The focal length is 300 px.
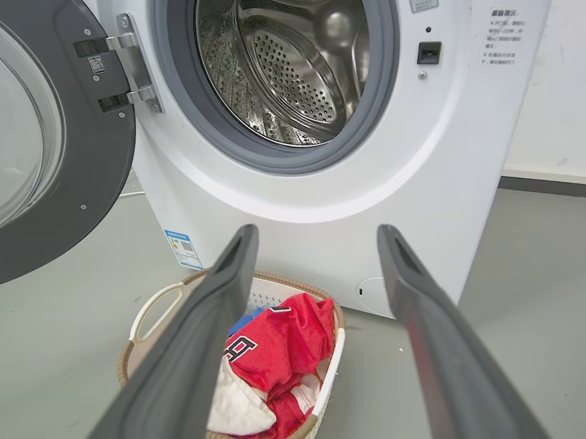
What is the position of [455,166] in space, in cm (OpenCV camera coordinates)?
(19.0, -6.2, 34.2)

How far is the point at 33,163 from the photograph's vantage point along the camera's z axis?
1.333 ft

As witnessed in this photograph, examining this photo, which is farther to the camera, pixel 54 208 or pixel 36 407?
pixel 36 407

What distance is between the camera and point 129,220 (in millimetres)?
1009

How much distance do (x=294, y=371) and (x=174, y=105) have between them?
446 mm

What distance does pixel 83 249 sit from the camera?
91.5cm

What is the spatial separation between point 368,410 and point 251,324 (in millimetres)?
236

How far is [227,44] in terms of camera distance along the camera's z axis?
688 mm

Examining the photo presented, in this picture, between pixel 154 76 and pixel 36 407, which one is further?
pixel 36 407

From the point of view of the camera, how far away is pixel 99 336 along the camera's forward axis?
65.5 cm

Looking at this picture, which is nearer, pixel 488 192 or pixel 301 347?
pixel 488 192

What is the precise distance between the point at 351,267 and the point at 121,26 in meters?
0.503

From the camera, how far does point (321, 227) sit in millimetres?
483

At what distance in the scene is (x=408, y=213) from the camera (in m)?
0.404

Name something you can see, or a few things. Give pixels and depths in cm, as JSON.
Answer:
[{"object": "bare steel drum", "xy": [290, 67], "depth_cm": 73.5}, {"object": "door", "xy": [89, 153], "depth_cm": 44.3}]

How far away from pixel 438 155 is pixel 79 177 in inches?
19.23

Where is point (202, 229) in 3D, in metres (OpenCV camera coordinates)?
(-0.181, 0.020, 0.617)

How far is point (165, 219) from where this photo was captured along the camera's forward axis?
651 mm
